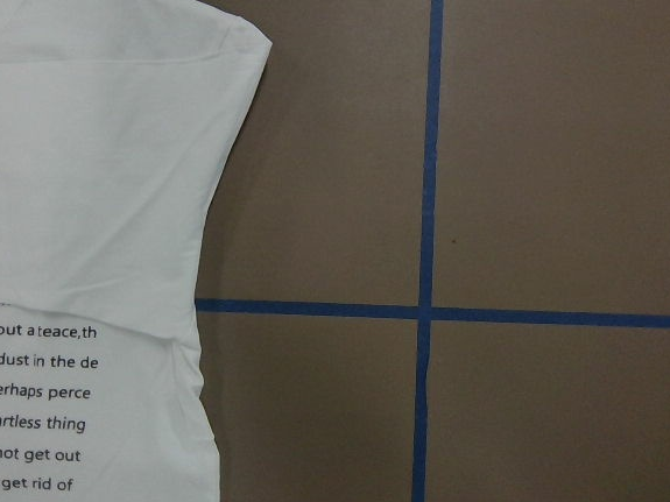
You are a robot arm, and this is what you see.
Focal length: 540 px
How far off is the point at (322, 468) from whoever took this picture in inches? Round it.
16
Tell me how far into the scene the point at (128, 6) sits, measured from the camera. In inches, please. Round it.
17
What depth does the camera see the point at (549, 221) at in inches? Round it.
17
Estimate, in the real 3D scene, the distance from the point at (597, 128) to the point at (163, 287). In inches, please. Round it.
14
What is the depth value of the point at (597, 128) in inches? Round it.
17
